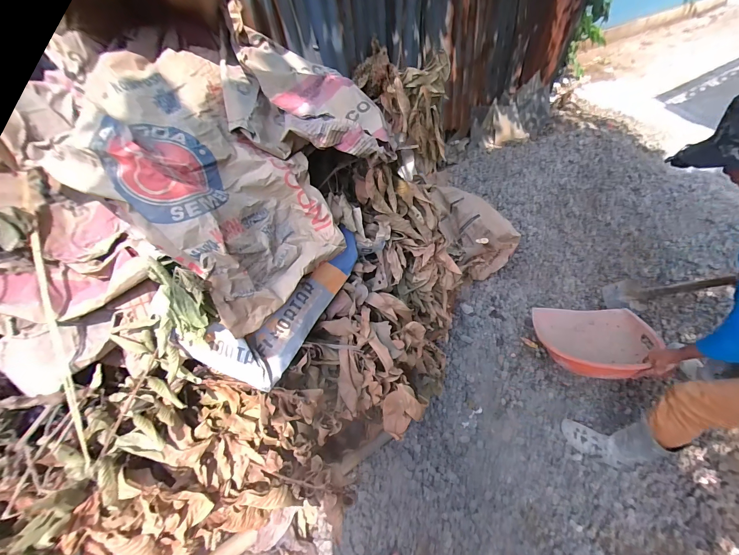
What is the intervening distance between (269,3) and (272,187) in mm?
1052

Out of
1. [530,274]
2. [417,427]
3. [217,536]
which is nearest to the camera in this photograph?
[217,536]

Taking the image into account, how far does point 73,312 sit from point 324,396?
62.9 centimetres

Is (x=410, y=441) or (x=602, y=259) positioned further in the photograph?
(x=602, y=259)

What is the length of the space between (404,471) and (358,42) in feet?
6.21

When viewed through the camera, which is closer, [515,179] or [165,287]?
[165,287]

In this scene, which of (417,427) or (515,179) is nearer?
(417,427)

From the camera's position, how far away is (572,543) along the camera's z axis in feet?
3.79

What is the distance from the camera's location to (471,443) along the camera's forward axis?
132.1cm

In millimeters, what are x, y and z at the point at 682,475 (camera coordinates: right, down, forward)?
(1182, 747, 1223)

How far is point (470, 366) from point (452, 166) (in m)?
1.44

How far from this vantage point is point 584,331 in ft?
4.50

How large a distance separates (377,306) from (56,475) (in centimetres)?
78.1

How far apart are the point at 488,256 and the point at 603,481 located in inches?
38.34

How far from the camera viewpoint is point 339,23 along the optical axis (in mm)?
1422

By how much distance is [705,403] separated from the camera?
0.96 metres

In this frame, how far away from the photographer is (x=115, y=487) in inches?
26.32

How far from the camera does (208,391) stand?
2.824 feet

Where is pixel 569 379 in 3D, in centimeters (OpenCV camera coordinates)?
(87.7, 44.9, 142.1)

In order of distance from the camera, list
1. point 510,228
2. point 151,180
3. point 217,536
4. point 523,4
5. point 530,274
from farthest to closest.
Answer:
point 523,4
point 530,274
point 510,228
point 217,536
point 151,180

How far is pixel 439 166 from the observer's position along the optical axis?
232.2 centimetres

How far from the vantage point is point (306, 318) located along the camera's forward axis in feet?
2.66

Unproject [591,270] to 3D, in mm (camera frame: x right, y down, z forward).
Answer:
(1163, -34, 1697)
